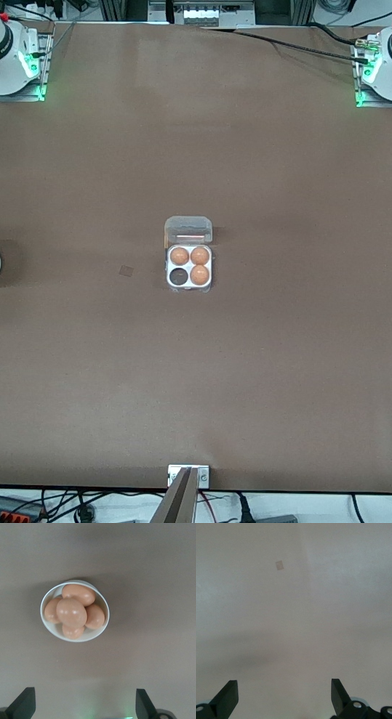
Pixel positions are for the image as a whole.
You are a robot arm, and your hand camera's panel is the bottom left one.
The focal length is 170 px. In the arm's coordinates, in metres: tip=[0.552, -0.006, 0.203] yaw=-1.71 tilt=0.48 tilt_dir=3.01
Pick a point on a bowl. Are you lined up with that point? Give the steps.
Bowl: at (88, 637)
Spot straight below the gripper: (90, 611)
Offset right in the image: about -0.005 m
Offset up in the image: about -0.056 m
Image right, in the arm's axes = (cos(yaw), sin(yaw)) = (cos(-1.71), sin(-1.71)) = (-0.139, -0.990)
Image up, in the arm's axes = (-sin(yaw), cos(yaw)) = (0.990, -0.139)
Move = offset right * image right + offset up * image up = -0.005 * (-0.139, -0.990) + (-0.056) * (0.990, -0.139) = (-0.055, 0.013) m
Target = tip + move = (0.552, -0.006) + (-0.055, 0.013) = (0.497, 0.007) m
Distance to move = sqrt((-0.055)^2 + 0.013^2) = 0.057 m
Lined up (within 0.02 m)? 0.057 >= 0.02, so no
